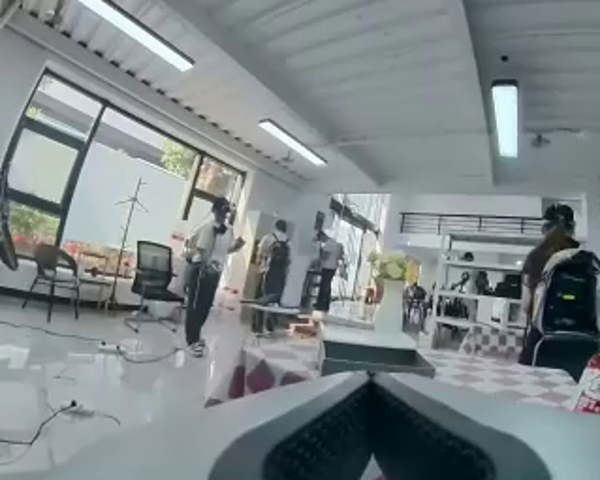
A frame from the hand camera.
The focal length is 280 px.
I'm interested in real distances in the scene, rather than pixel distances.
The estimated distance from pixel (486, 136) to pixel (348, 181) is 2.66 m.
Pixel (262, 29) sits 2.23 m from the camera.
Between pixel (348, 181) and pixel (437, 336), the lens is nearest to pixel (437, 336).
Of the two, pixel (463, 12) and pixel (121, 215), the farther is pixel (121, 215).
